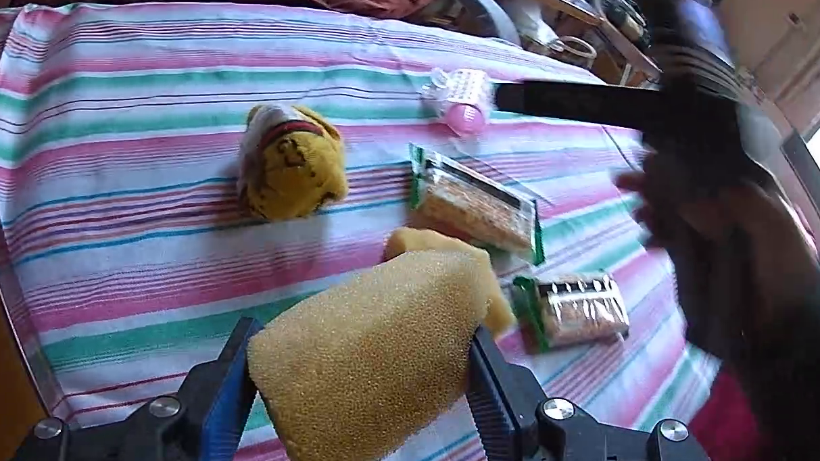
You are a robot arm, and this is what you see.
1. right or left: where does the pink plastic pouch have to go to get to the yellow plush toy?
Left
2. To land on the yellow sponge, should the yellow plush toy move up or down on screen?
Down
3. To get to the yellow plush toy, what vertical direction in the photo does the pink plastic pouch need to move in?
Down
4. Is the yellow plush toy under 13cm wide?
Yes
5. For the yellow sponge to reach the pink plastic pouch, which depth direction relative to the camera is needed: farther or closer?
Farther
